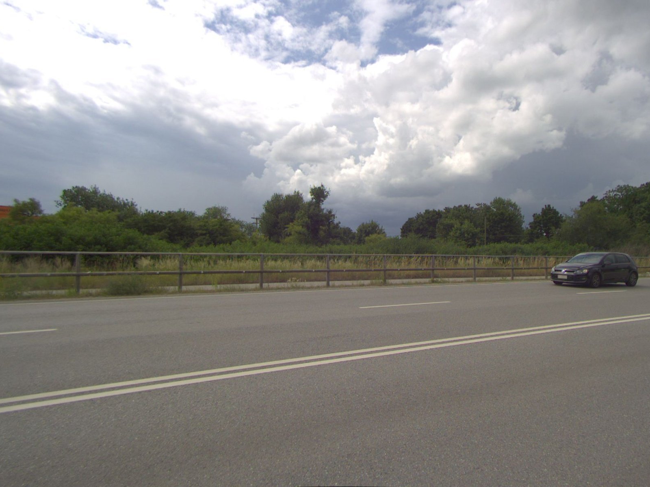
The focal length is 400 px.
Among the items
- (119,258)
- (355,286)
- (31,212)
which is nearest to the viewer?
(355,286)

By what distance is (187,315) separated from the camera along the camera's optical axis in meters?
8.05

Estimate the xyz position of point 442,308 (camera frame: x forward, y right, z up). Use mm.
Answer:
(9172, 2733, -1461)

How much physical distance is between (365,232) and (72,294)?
6124 cm

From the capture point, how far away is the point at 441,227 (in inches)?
2854

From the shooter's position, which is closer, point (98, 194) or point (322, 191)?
point (322, 191)

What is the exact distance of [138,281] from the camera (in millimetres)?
12326

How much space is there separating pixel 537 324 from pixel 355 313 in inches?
140

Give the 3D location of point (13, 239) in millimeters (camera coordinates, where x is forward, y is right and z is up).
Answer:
(17229, -12871, 163)

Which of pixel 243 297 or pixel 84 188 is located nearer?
pixel 243 297

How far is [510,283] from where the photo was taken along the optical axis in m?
15.3

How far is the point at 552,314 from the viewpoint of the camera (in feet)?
28.3

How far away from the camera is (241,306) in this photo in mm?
9190

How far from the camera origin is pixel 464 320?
305 inches

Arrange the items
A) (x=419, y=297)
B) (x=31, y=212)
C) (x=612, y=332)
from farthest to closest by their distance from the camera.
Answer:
(x=31, y=212), (x=419, y=297), (x=612, y=332)

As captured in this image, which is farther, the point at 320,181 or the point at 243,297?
the point at 320,181

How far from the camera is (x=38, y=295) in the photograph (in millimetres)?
10352

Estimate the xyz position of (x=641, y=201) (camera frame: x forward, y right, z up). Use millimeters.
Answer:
(70260, 57858, 7467)

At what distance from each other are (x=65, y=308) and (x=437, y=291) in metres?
9.92

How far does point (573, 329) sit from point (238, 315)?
6.35 metres

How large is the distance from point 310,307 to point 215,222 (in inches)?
1235

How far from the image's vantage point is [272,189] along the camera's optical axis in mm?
63245

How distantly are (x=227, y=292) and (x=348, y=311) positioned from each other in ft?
13.9
